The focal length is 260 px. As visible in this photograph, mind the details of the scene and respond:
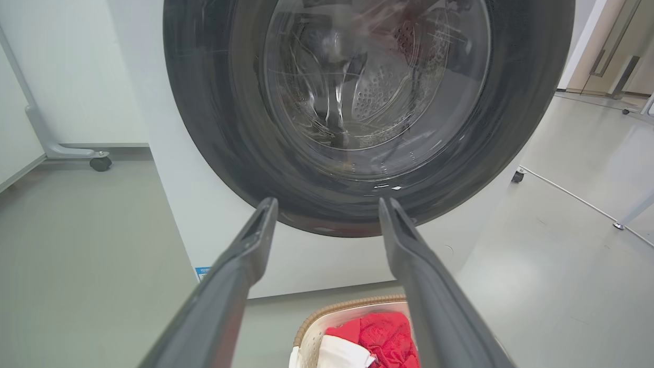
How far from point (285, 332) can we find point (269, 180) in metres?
0.36

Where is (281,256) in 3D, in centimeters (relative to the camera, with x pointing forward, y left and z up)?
(49.5, 8.8, -14.3)

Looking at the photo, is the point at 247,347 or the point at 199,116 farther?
the point at 247,347

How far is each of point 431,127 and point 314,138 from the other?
192 mm

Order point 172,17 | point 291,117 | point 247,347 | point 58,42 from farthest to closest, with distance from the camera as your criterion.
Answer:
1. point 58,42
2. point 247,347
3. point 291,117
4. point 172,17

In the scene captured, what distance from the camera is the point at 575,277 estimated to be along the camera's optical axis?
0.72 m

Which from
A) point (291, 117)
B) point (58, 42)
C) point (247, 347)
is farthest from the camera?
point (58, 42)

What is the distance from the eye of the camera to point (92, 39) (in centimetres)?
86.8

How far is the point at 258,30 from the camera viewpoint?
0.28 metres

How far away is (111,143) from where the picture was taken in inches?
43.04

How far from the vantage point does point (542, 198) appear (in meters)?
1.08

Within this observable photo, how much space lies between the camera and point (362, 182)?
0.42 metres

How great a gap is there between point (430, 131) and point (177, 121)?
37.3 cm

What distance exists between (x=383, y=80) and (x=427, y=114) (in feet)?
0.31

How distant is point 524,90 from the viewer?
0.36m

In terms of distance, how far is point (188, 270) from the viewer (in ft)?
2.14

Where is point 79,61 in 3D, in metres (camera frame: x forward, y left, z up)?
(0.900, 0.894, 0.445)

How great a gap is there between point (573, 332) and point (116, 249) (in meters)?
1.21

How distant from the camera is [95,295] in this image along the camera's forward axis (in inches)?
22.58

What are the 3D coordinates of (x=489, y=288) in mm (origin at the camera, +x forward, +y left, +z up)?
(666, -438, -282)

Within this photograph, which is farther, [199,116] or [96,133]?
[96,133]

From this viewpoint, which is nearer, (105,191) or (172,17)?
(172,17)

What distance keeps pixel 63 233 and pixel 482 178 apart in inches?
43.49
